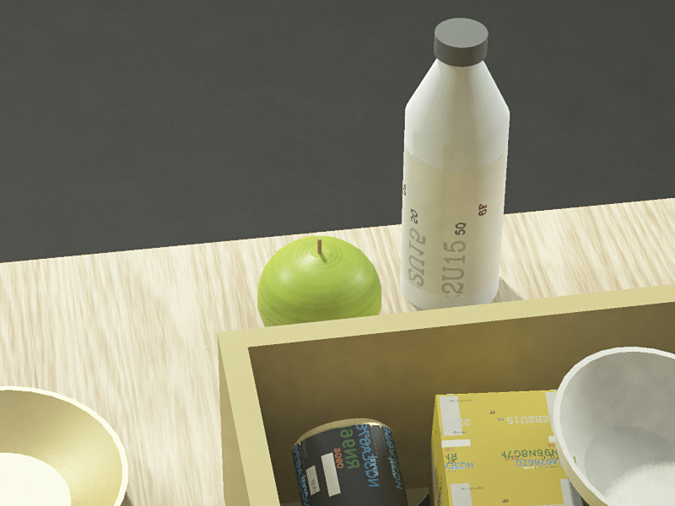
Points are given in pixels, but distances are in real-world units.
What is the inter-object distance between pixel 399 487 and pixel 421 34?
5.307 feet

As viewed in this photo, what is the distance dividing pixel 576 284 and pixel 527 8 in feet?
4.612

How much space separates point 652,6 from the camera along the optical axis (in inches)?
108.23

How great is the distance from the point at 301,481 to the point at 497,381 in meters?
0.130

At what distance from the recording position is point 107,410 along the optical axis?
4.229 feet

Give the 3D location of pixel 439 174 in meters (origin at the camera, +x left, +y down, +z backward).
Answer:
(-0.058, -0.045, -1.290)

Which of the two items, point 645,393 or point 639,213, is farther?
point 639,213

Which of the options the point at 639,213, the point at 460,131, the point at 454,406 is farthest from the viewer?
the point at 639,213

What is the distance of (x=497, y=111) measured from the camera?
1281mm

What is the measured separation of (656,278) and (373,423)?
314 millimetres

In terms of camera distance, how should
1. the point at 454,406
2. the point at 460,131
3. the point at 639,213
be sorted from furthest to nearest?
the point at 639,213 > the point at 460,131 > the point at 454,406

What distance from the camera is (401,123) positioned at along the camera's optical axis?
8.389ft

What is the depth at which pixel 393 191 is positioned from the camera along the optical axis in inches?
96.83

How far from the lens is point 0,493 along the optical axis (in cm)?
123.1

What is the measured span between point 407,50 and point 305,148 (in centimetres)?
22.9

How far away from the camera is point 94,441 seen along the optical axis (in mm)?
1242

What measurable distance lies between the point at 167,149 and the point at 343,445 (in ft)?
4.664

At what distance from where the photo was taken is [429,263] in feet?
4.376

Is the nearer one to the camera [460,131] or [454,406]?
[454,406]

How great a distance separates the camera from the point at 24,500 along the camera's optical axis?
1227 millimetres

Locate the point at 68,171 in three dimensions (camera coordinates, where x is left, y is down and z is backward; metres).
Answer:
(0.297, -0.090, -2.484)

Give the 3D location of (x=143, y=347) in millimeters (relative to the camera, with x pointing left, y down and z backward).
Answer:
(115, 56, -1331)
